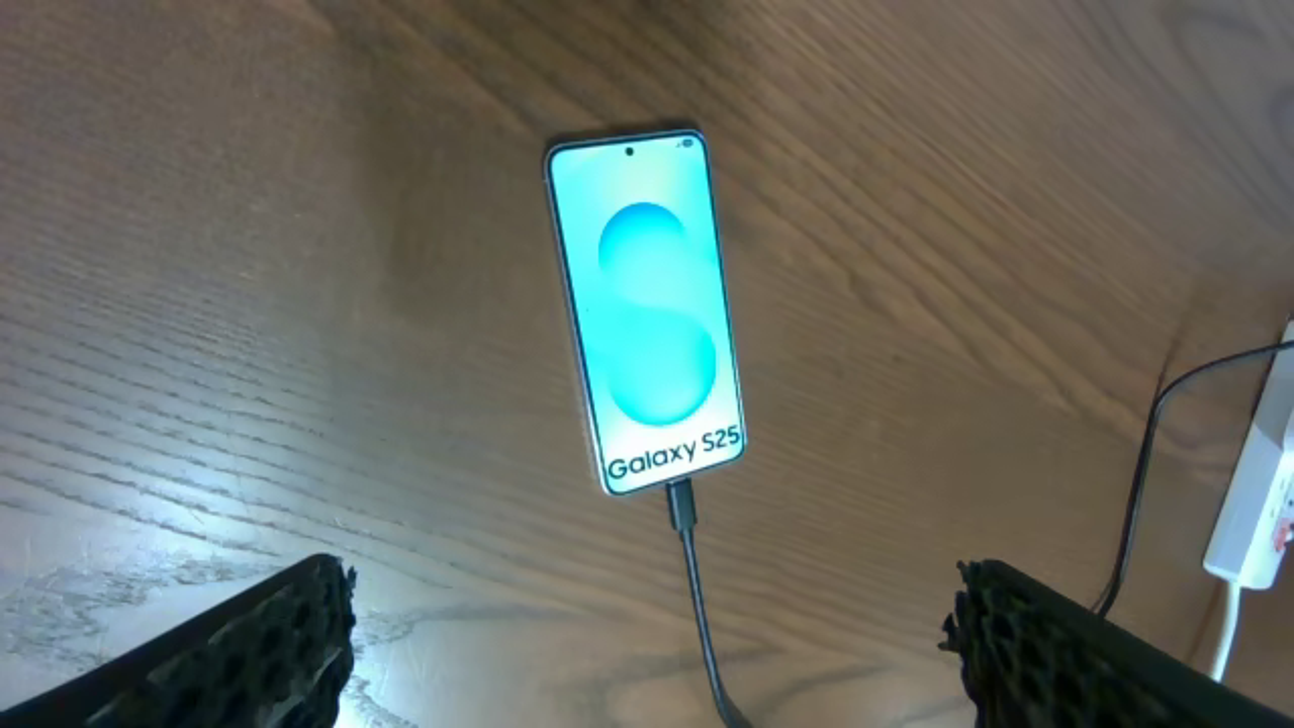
If arms enter from the left and right edges of the photo and the nearer arm always does the grasp, should the right arm take the white adapter at pixel <1256, 518>?
yes
Subtracting the camera distance of the white adapter at pixel <1256, 518> from that of the phone at pixel <631, 199>, is the result positive or negative?
negative
From the camera's view, which side of the phone at pixel <631, 199> should you push, left or right, to slide it away from the white adapter at pixel <1256, 518>?
right
If the photo were rotated 90 degrees clockwise, which would be further right: the white adapter at pixel <1256, 518> or the phone at pixel <631, 199>?
the phone
If the white adapter at pixel <1256, 518> and the phone at pixel <631, 199> were lined up directly in front of the lens without changing how far each is from it, which would be at least partly hidden, the phone at pixel <631, 199> or the white adapter at pixel <1256, 518>?
the white adapter
